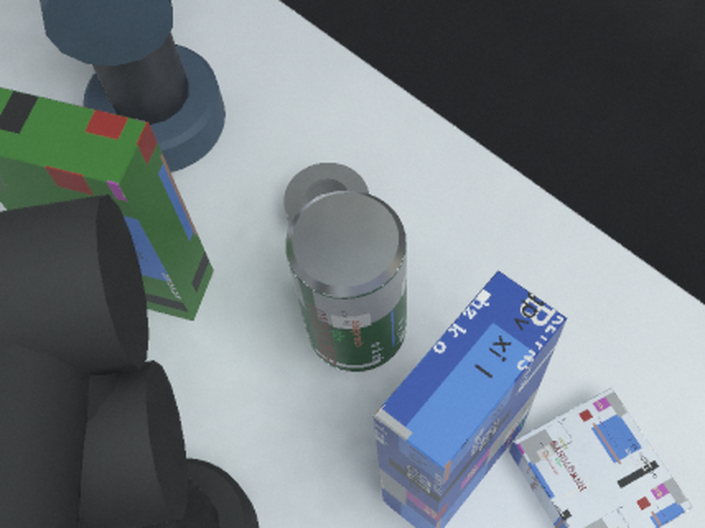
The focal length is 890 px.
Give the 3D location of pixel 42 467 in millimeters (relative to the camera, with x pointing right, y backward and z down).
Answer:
(-107, -308, 71)

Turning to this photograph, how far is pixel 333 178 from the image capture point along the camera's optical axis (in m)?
0.628

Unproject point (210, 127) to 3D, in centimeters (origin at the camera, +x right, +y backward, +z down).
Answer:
(-10.0, -64.8, -9.5)

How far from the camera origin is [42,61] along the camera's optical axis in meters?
0.714

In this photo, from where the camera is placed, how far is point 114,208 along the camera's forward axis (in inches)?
13.69

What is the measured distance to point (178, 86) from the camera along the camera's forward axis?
629 millimetres

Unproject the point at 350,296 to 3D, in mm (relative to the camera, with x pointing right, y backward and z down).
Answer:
(-1, -477, 18)

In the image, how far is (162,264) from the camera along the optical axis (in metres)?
0.530

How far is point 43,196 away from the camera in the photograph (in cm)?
49.6

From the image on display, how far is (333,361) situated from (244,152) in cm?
18.5

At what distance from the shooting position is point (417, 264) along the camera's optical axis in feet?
2.020

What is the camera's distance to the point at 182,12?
2.393 ft

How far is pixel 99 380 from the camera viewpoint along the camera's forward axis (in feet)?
1.107
